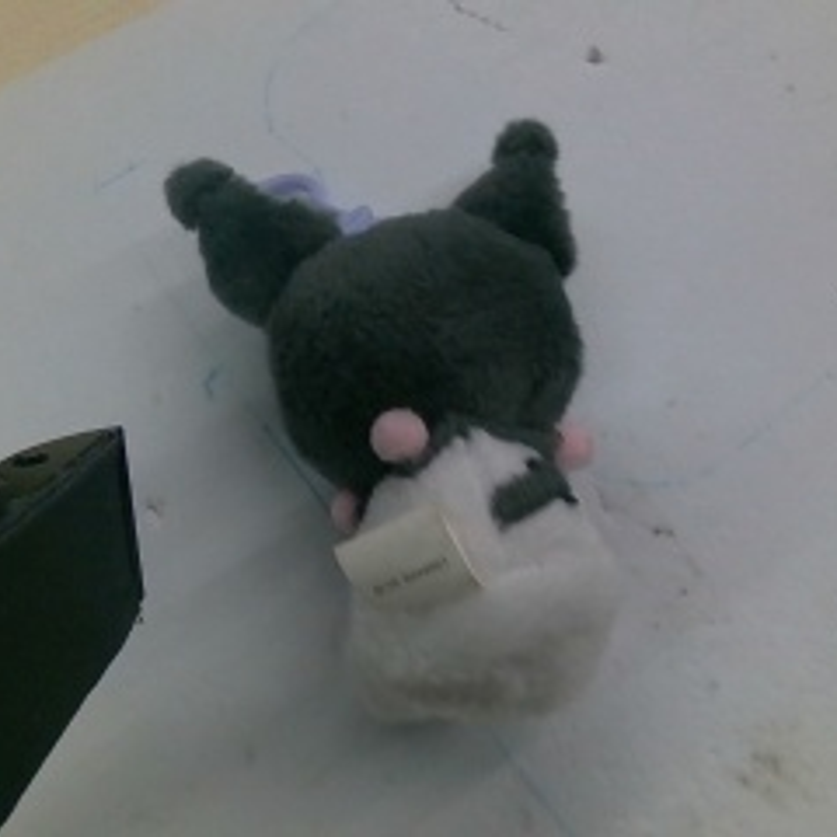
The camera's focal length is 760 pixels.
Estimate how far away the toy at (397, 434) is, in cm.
14.4
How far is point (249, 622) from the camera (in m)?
0.174
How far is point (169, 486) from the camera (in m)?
0.184
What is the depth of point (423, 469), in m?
0.133
